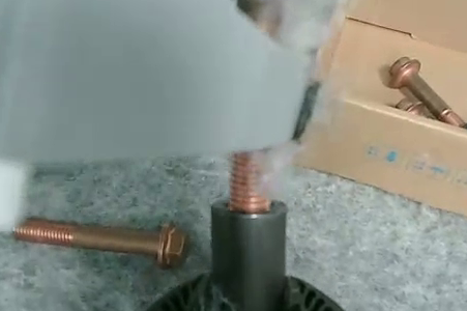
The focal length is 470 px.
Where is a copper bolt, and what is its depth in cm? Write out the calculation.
Position in the image: (167, 245)
Endpoints: (15, 238), (186, 247)
Apparent size = √((186 − 15)² + (247 − 238)²) = 171 px
Actual size ≈ 7.1 cm
Depth = focal length × actual size / apparent size = 470 × 7.1 / 171 = 19.5 cm
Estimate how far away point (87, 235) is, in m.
0.20
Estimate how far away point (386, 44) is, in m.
0.32
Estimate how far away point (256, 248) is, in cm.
11.0
